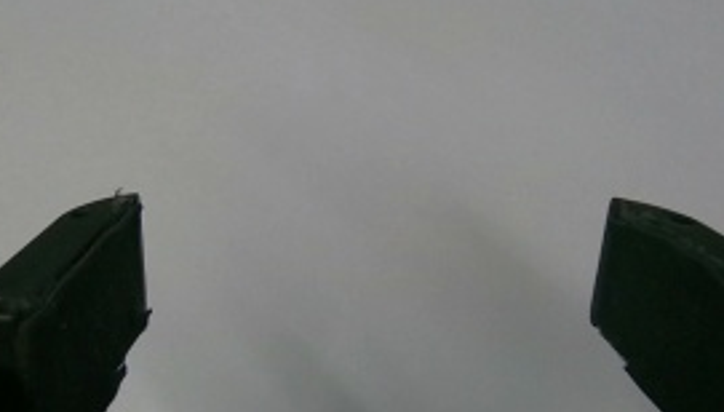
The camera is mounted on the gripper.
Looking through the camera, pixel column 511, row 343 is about 17.5 cm away.
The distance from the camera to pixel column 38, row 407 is 6.2 cm.
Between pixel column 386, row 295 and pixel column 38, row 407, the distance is 12.8 cm.
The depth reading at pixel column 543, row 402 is 16.5 cm.
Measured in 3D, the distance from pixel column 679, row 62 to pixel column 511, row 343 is 14.7 cm.
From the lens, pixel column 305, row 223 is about 19.7 cm away.
